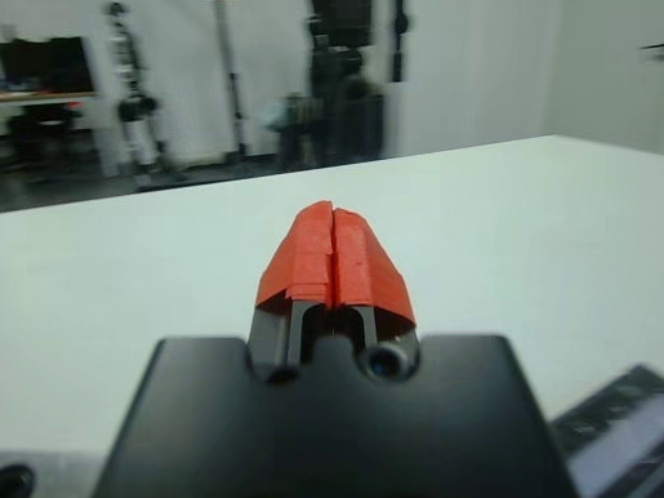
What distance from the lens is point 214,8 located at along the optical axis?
2653mm

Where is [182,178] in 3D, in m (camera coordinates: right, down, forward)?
(-1.082, -0.508, 2.817)

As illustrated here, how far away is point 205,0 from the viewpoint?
2.60m

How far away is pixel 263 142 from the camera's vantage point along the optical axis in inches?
121.55

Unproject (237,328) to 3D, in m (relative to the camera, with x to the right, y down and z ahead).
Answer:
(-0.066, 0.056, 0.273)

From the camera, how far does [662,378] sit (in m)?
0.20

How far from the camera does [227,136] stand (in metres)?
3.08

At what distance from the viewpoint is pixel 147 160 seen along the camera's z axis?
287.2 centimetres

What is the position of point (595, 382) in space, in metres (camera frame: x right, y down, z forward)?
(0.146, 0.074, 0.213)

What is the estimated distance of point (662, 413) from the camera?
182 millimetres

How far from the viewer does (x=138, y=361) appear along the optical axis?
0.25 meters

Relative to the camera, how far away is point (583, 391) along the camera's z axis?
0.21 m
